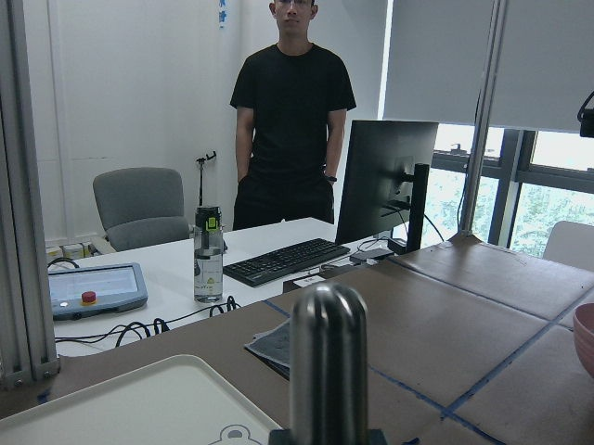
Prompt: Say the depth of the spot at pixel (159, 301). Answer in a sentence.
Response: Seen from the camera, the spot at pixel (159, 301) lies at a depth of 1037 mm.

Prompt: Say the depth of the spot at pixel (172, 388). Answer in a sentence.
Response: Seen from the camera, the spot at pixel (172, 388) lies at a depth of 574 mm.

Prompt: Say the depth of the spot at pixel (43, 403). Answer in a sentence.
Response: Seen from the camera, the spot at pixel (43, 403) lies at a depth of 516 mm.

